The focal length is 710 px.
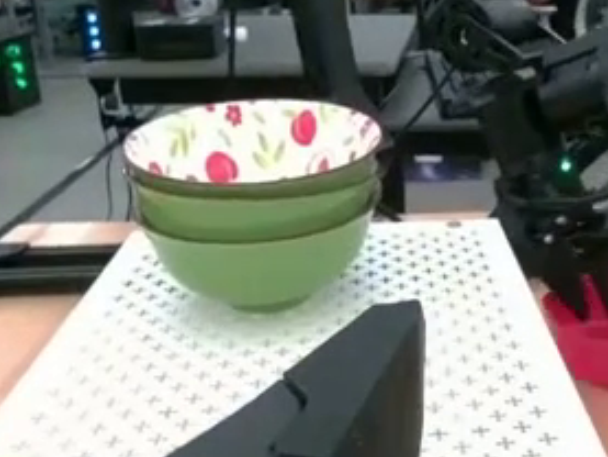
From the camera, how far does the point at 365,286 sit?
377 millimetres

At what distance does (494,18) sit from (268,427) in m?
0.485

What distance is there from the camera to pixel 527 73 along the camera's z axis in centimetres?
48.7

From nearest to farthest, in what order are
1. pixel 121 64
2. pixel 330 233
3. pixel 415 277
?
pixel 330 233 → pixel 415 277 → pixel 121 64

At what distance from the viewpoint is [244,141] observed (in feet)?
1.333

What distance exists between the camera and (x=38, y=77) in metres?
5.687

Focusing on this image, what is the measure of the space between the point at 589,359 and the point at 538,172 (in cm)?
15.5

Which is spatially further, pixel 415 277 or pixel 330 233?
pixel 415 277

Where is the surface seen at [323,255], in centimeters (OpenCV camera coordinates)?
(1.0, 1.2, 33.2)

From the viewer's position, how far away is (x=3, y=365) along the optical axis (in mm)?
641

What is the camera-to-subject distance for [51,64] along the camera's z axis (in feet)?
19.387

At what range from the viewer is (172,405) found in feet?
0.995

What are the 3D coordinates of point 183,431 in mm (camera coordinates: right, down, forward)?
(-43, 76, 288)

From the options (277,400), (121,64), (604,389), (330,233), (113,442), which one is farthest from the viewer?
(121,64)

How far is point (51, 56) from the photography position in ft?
19.428

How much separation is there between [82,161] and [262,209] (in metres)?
3.934

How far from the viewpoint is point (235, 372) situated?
31.9 centimetres

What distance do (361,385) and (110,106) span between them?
3.862 feet

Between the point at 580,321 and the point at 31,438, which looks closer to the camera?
the point at 31,438

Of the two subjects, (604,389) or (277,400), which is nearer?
(277,400)

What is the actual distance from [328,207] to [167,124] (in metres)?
0.111

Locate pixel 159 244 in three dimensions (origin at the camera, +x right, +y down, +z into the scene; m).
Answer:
(-0.062, 0.007, 0.336)
